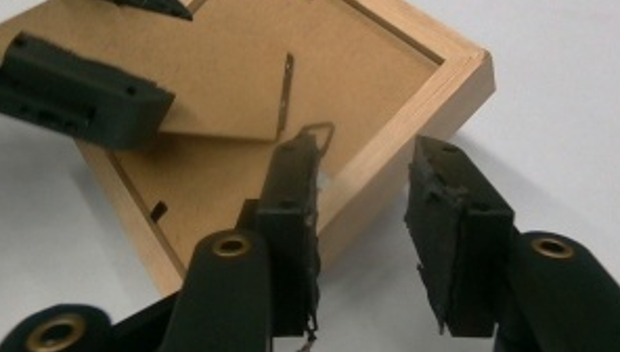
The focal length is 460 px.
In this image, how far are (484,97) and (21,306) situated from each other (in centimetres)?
17.9

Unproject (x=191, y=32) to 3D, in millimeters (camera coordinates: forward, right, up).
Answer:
(147, -39, 47)

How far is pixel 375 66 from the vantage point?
0.471 ft

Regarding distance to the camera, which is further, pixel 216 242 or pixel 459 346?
pixel 459 346

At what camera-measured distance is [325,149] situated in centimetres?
14.2

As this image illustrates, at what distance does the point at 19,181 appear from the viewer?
0.670 ft

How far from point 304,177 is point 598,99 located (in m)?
0.193

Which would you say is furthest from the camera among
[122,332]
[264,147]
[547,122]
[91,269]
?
[547,122]

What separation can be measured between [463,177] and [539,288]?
2.6 cm

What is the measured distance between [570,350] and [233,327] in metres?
0.039

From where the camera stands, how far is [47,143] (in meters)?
0.216

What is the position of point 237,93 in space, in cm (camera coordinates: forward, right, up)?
(14.5, -2.3, 2.7)

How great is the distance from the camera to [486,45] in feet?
0.786

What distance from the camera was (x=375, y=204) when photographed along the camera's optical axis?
0.138 metres

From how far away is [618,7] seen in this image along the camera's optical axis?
0.832 feet

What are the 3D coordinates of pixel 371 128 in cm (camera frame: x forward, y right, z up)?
(13.8, 1.9, 1.4)

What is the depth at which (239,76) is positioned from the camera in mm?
147

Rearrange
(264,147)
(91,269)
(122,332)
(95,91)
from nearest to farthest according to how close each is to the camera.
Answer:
(122,332) → (95,91) → (264,147) → (91,269)

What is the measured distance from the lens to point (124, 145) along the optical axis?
0.127 metres

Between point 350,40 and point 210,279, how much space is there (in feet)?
0.355

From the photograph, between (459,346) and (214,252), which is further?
(459,346)

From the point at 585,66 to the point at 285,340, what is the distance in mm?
198

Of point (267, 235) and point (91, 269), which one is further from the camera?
point (91, 269)
